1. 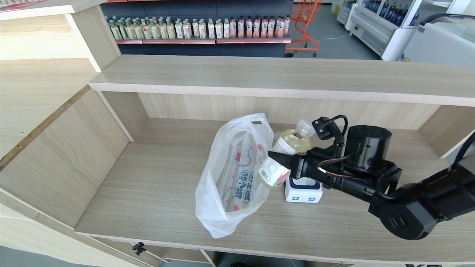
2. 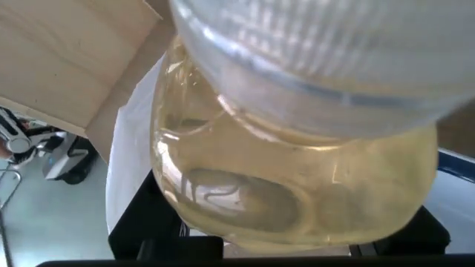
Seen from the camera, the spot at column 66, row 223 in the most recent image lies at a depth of 173.5 cm.
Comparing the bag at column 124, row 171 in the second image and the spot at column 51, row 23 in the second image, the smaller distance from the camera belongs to the bag at column 124, row 171 in the second image.
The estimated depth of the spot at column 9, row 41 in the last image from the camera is 43.2 cm.
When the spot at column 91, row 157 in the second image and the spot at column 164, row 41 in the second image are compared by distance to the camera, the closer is the spot at column 164, row 41 in the second image.
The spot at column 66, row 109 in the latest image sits 53.1 cm from the camera.
